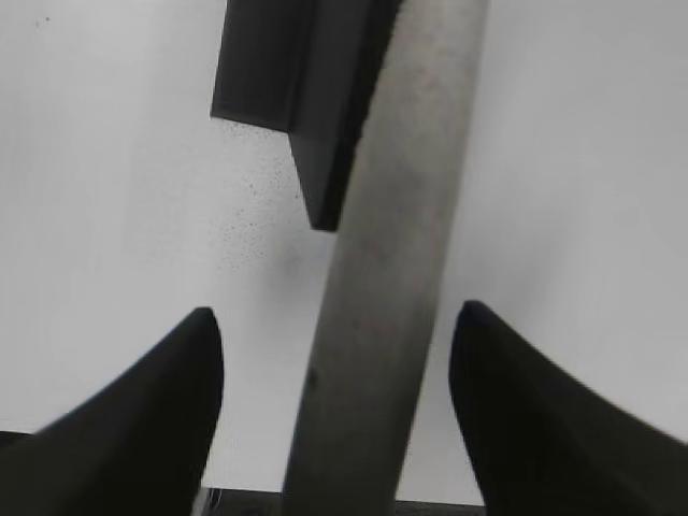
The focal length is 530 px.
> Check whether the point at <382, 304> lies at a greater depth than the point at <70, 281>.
No.
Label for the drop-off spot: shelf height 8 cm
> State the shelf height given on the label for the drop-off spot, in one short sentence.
The shelf height is 8 cm.
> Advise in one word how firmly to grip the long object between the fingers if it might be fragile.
Gently
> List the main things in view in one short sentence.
There is a long grey object, a black angular object, a pale surface and two dark gripper fingers.
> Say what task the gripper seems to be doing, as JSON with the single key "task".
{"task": "holding or moving a long grey object"}
